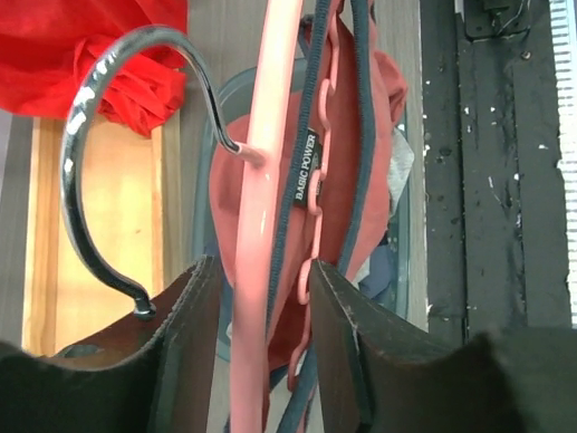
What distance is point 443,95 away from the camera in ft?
1.83

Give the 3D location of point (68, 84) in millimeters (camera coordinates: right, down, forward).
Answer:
(-328, -197, 637)

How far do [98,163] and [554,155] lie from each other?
0.63 meters

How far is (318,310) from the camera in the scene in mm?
120

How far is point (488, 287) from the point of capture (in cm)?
49.6

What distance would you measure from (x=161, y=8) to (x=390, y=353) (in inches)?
20.47

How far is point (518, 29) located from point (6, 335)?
33.72 inches

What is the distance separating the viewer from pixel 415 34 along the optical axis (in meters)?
0.57

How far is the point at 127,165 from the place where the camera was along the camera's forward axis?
0.67 meters

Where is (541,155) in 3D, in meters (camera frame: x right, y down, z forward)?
(0.286, -0.069, 0.501)

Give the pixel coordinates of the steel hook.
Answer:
(70,153)

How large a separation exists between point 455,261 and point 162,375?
502mm

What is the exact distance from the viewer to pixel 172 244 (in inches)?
23.53

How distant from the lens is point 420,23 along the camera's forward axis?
57.7cm

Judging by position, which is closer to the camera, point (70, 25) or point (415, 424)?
point (415, 424)

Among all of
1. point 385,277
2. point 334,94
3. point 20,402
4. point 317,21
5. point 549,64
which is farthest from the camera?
point 549,64

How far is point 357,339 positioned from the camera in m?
0.08

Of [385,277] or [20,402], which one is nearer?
[20,402]
